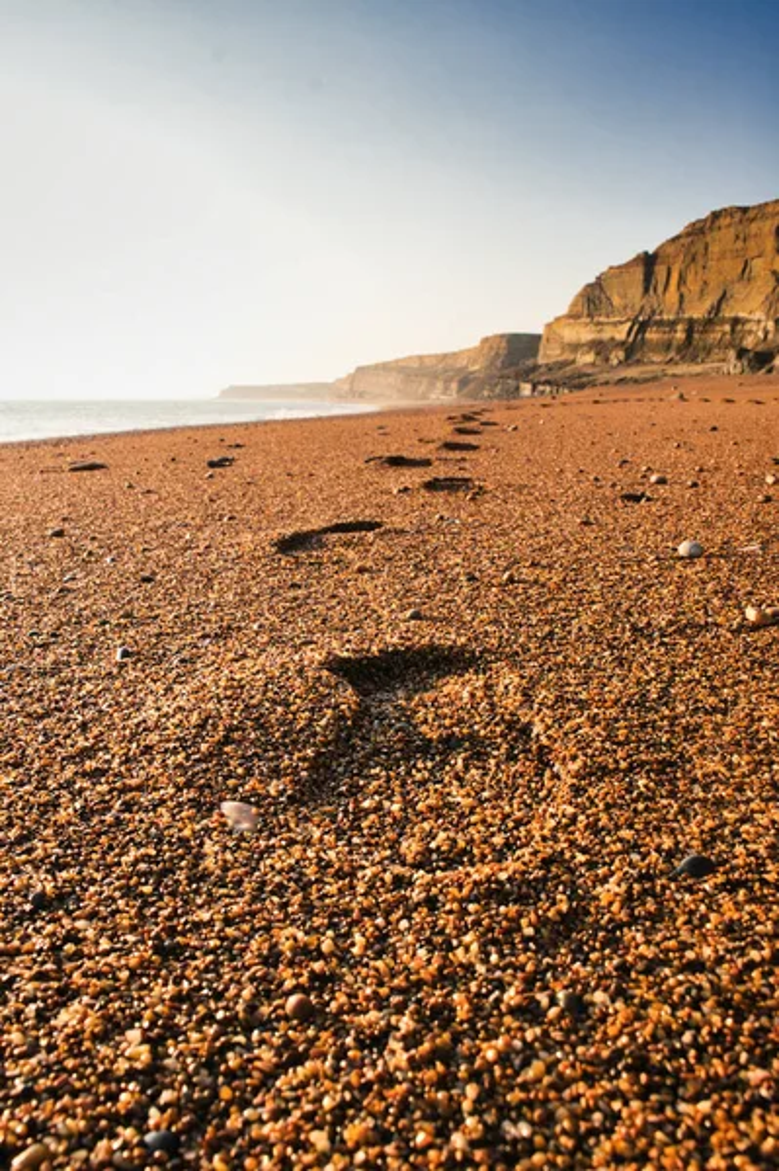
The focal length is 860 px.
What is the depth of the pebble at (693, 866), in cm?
56.6
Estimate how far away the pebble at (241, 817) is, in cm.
67.6
